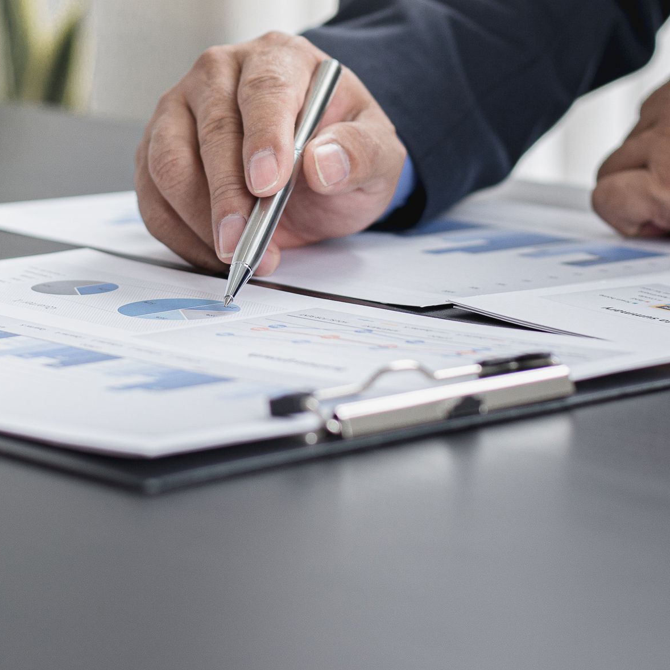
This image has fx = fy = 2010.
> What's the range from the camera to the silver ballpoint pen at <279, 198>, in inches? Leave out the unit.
34.1
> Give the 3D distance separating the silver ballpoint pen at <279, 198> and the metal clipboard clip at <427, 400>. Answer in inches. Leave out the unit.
8.4
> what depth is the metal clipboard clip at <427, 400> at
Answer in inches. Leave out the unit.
26.2
